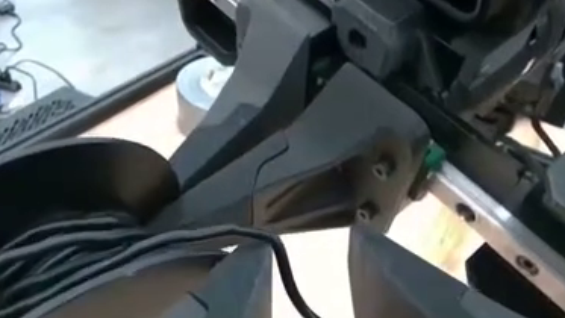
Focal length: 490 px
Estimate the distance from the camera to the spot at pixel [371, 68]. Tell me briefly. 13.9 cm from the camera.
Estimate the distance from the camera to the spot at pixel [479, 81]. Tell me briefly. 14.0 cm from the camera.
Estimate the distance from the camera to the spot at pixel [177, 41]. Tell me briefly. 232.7 cm from the camera.
Estimate the distance from the camera to the spot at pixel [433, 152]. Tell me briefly. 13.7 cm from the camera.
